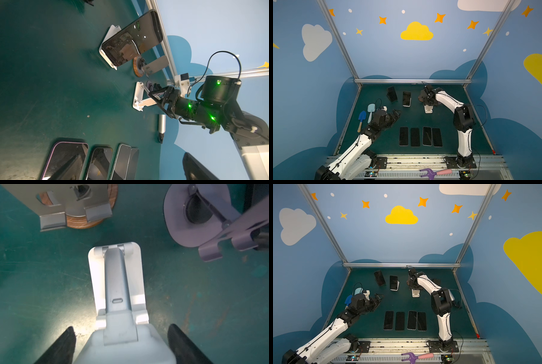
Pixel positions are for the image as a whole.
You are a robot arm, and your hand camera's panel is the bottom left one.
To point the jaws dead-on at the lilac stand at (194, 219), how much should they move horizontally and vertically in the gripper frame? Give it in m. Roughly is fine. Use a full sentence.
Lining up the fingers on the lilac stand at (194, 219) means moving them 0.09 m right and 0.06 m up.
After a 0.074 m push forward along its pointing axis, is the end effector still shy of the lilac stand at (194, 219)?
Yes.
